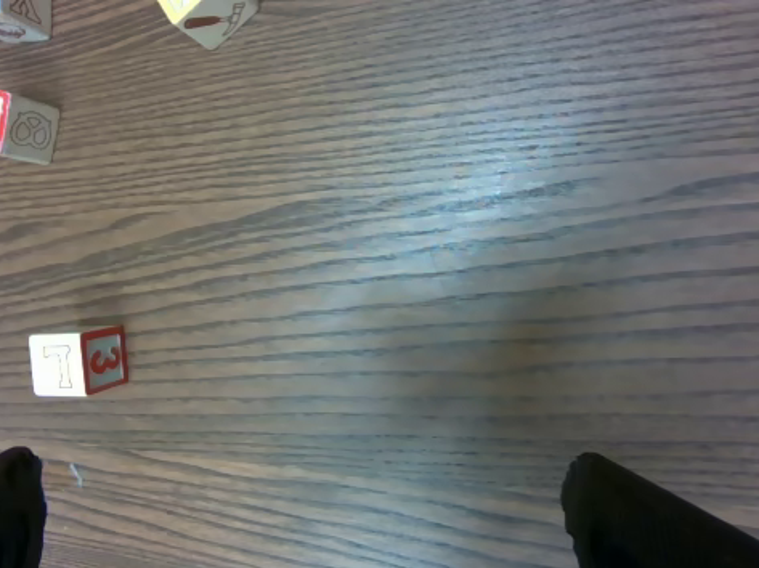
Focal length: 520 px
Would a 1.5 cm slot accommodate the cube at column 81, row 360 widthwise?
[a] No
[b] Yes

[a] No

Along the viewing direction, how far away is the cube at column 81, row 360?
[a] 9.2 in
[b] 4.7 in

[a] 9.2 in

